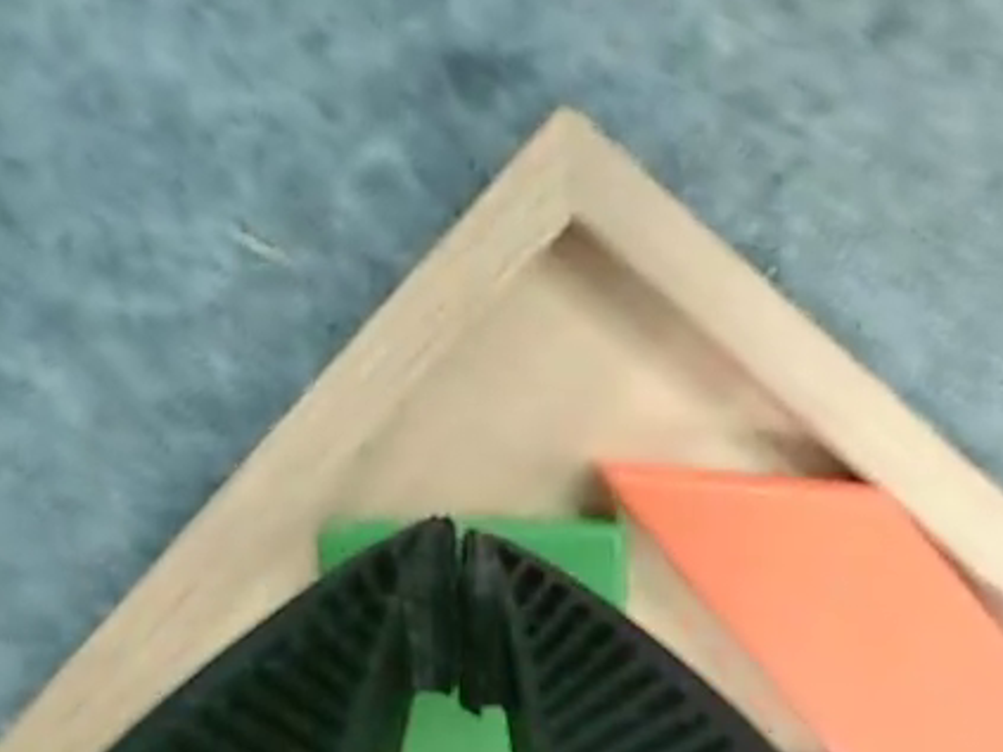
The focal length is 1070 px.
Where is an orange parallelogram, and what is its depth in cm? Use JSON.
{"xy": [864, 625], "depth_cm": 12.6}
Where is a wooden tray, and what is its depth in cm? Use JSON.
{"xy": [579, 328], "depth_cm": 13.2}
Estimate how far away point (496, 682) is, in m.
0.11
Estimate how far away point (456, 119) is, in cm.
13.3
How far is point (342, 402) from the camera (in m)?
0.12
